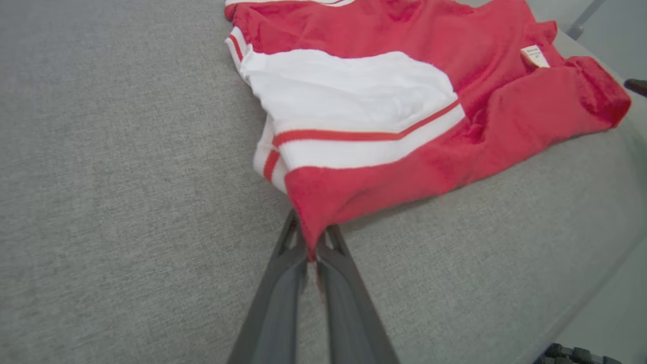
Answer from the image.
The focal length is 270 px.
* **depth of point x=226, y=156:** 5.7 inches
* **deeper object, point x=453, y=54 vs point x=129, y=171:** Point x=453, y=54
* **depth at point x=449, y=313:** 5.4 inches
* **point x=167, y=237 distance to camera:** 4.7 inches
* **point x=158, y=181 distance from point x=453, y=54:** 10.1 inches
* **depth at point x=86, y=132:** 5.2 inches
